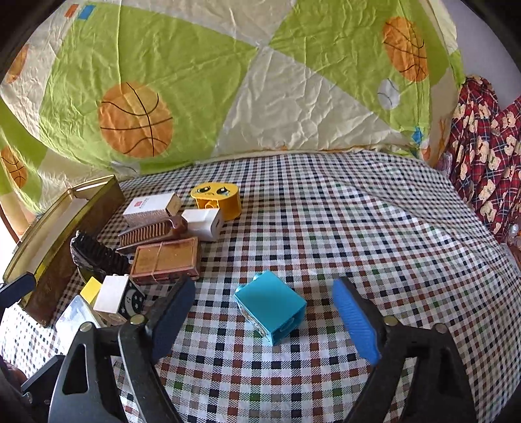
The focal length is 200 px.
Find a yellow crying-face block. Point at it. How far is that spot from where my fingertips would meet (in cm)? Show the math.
Where the fingertips would meet: pixel (264, 278), depth ≈ 12.9 cm
Yellow crying-face block: pixel (221, 196), depth ≈ 22.5 cm
Forward = object depth − fingertip depth = 22.5 − 12.9 = 9.6 cm
Right of the fingertips ≈ -4.8 cm
Down from the fingertips ≈ -6.8 cm
Straight-line distance = √(forward² + right² + down²) = √(9.6² + (-4.8)² + (-6.8)²) = 12.7 cm
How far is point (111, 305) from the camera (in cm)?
11.8
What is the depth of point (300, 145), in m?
0.351
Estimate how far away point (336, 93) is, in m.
0.284
